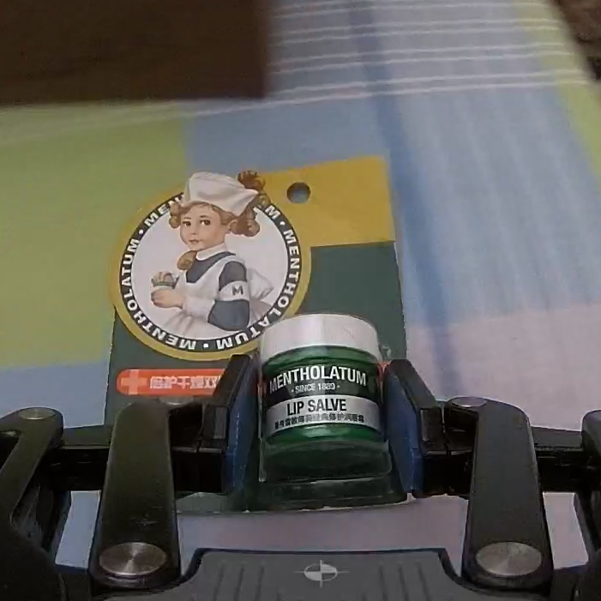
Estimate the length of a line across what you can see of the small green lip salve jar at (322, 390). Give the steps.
Actual size ≈ 3.6 cm
Opposite edges: (320, 314), (325, 478)
Size in the image = √((325 − 320)² + (478 − 314)²) = 164 px
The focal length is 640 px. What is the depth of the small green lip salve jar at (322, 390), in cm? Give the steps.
Depth = focal length × actual size ÷ size in the image = 640 × 3.6 ÷ 164 = 14.0 cm
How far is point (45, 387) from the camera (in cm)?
18.5
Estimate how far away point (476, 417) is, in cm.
9.5
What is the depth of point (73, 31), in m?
0.216
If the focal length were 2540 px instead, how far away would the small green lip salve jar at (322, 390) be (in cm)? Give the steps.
Depth = focal length × actual size ÷ size in the image = 2540 × 3.6 ÷ 164 = 55.8 cm
